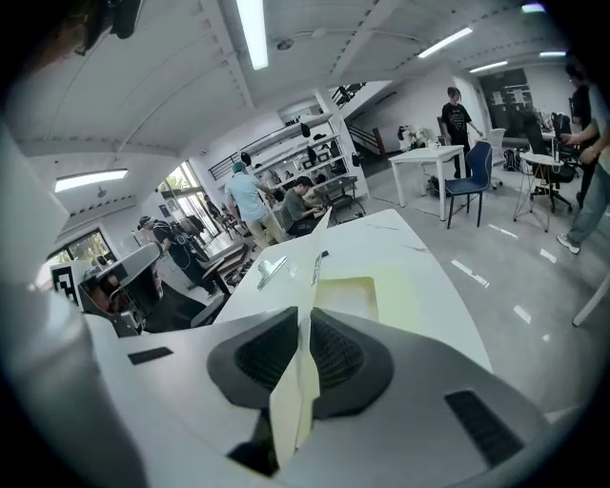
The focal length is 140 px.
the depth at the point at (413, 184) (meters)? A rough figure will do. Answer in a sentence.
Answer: It's 2.4 metres away.
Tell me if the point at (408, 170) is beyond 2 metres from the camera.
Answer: Yes
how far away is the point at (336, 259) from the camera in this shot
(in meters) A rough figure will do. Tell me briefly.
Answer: Close to 0.5 metres.
